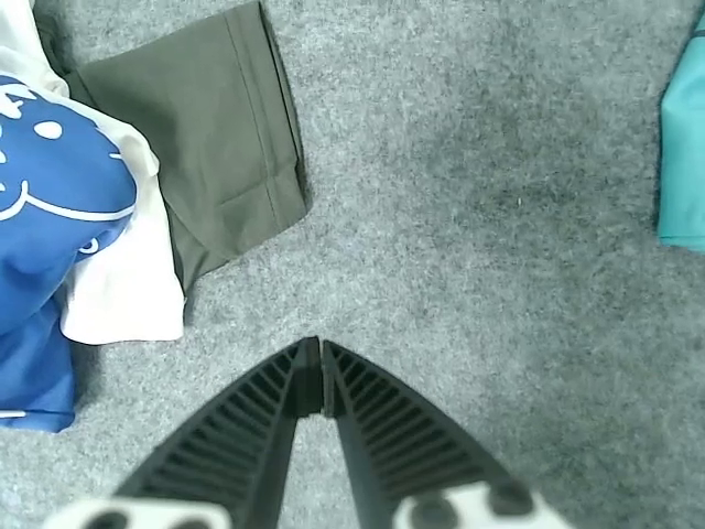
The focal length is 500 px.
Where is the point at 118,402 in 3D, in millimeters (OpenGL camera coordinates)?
(-110, -70, -247)

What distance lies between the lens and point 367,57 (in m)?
0.220

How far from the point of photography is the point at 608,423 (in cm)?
24.4

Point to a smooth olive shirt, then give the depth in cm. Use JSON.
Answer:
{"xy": [220, 144], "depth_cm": 22.4}

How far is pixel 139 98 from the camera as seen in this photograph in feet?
0.734

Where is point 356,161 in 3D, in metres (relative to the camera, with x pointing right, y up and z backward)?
(0.007, 0.044, -0.226)

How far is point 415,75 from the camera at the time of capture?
22.0 cm

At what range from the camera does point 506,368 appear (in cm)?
23.9

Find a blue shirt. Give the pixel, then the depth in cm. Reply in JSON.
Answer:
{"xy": [56, 211], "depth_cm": 18.6}

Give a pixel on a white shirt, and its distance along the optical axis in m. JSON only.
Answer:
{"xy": [122, 287], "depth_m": 0.226}

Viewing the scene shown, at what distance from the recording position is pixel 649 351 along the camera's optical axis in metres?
0.237

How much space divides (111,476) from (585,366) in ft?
0.782

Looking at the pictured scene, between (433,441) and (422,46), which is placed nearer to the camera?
(433,441)

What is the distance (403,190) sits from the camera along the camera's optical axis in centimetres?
22.7

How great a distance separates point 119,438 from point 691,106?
0.988 feet

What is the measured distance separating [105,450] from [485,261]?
20.8 cm

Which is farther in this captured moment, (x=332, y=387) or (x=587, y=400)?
(x=587, y=400)

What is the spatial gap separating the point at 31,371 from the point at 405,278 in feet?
0.548

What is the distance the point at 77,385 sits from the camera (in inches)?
9.68
